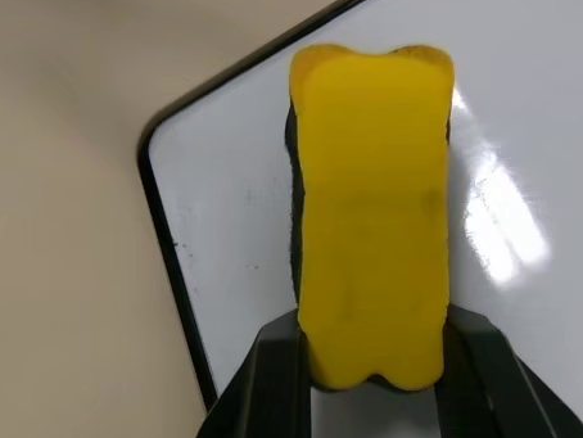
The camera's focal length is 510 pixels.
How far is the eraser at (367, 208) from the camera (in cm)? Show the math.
Real size ~ 5.9 cm
Edge pixels: (363, 381), (371, 54)
Size in pixels = sqrt((371 - 363)**2 + (381 - 54)**2) = 327 px
Distance = focal length * real size / size in pixels = 510 * 5.9 / 327 = 9.2 cm
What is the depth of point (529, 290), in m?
0.115
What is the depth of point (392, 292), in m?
0.088
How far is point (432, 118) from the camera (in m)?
0.091
